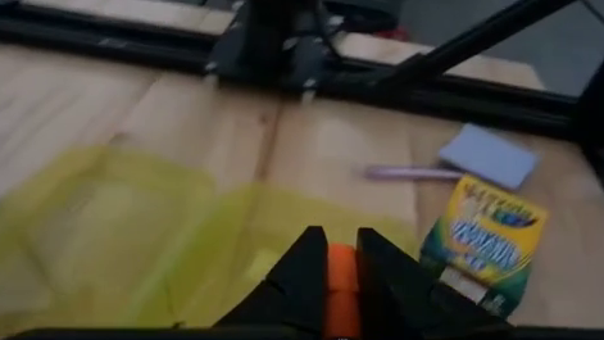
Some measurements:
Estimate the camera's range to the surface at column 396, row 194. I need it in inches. 14.5 inches
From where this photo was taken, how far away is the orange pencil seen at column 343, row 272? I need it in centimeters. 9.6 centimeters
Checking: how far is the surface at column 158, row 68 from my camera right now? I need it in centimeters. 48.4 centimeters
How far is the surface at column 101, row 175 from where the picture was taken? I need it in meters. 0.339 meters
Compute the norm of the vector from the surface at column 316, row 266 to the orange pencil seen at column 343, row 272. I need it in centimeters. 1.7 centimeters
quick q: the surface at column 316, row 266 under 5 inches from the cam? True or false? True
